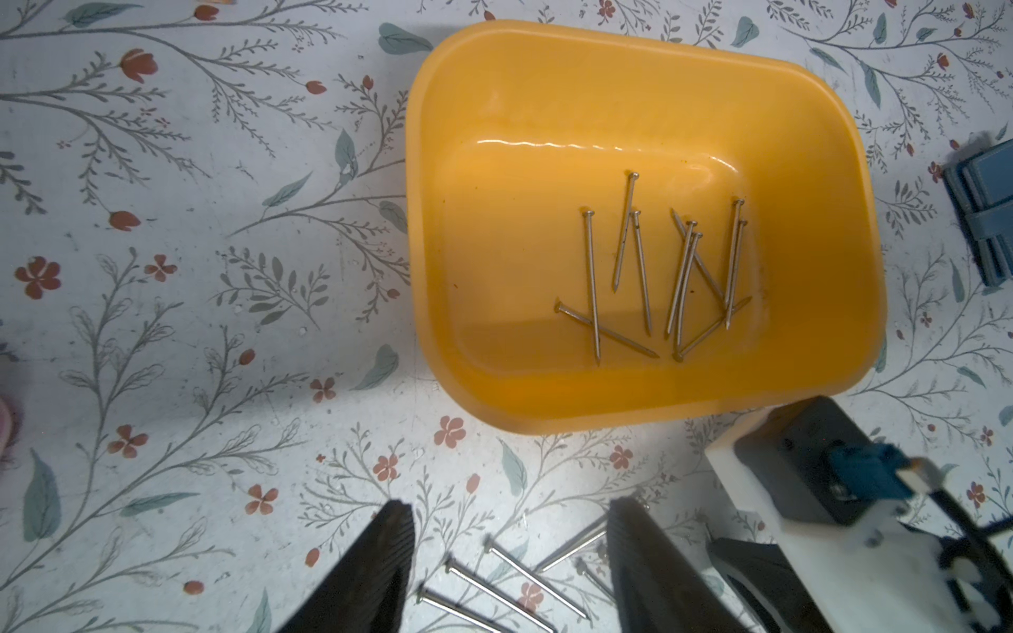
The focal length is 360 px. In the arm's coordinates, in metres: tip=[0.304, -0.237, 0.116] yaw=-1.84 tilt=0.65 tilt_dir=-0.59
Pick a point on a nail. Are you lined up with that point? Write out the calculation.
Nail: at (567, 310)
Spot straight below the gripper: (461, 443)
Error right in the picture ~ 0.061 m
Error up in the picture ~ 0.070 m
Picture right, in the arm's axes = (cos(yaw), sin(yaw)) = (cos(-1.84), sin(-1.84)) = (-0.266, -0.964)
Picture up, in the arm's axes = (-sin(yaw), cos(yaw)) = (0.964, -0.266)
Move = error right * picture right + error up * picture up = 0.061 * (-0.266, -0.964) + 0.070 * (0.964, -0.266) = (0.051, -0.077) m
Target = tip + move = (0.304, -0.237) + (0.051, -0.077) = (0.355, -0.314) m
Length of the move = sqrt(0.051**2 + (-0.077)**2) = 0.092 m
Lined up (within 0.02 m)? 0.092 >= 0.02, so no
